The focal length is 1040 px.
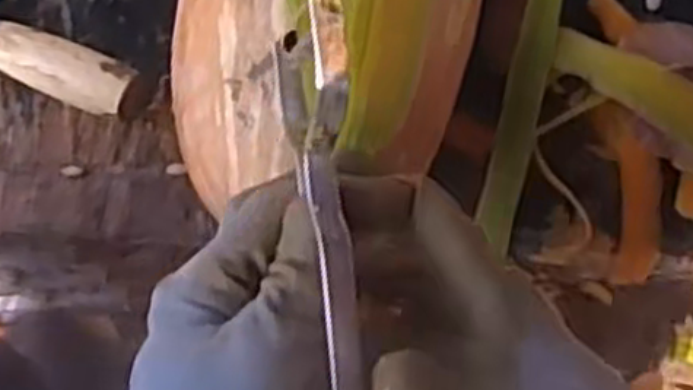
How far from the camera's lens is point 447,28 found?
46.5 centimetres

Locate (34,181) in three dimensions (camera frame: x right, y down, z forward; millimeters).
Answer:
(-174, -7, 582)

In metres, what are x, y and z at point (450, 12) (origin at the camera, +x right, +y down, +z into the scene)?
(0.047, -0.083, 0.468)

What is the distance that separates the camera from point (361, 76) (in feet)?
1.44

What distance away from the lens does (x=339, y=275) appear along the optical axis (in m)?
0.32

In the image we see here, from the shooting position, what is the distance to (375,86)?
441 mm

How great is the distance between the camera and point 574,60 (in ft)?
1.75

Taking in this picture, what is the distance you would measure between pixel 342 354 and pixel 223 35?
0.17m

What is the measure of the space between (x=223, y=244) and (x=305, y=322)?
44 mm

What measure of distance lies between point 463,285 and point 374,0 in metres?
0.16

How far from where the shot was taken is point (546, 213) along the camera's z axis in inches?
21.71

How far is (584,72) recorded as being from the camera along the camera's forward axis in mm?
533

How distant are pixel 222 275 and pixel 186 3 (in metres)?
0.18

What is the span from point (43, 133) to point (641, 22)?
33.9 cm

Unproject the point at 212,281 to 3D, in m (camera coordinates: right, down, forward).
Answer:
(-0.044, 0.028, 0.345)

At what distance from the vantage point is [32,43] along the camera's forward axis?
0.56 metres

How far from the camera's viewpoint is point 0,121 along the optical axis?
58.2cm

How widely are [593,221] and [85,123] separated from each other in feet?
0.93
